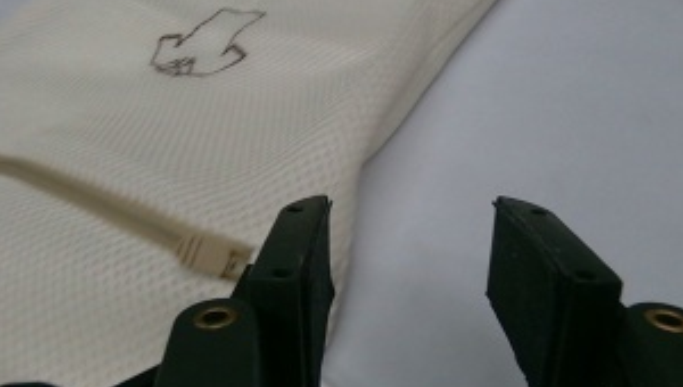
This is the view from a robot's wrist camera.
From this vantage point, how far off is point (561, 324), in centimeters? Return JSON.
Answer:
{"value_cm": 7.3}
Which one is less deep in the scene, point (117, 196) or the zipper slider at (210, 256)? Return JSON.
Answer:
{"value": "zipper slider at (210, 256)"}
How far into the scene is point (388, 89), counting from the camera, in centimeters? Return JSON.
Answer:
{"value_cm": 21.3}
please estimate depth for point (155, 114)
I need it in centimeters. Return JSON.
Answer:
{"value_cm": 24.9}
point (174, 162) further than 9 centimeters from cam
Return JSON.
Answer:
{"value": true}
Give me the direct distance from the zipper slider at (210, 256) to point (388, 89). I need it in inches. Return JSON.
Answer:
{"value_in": 4.0}
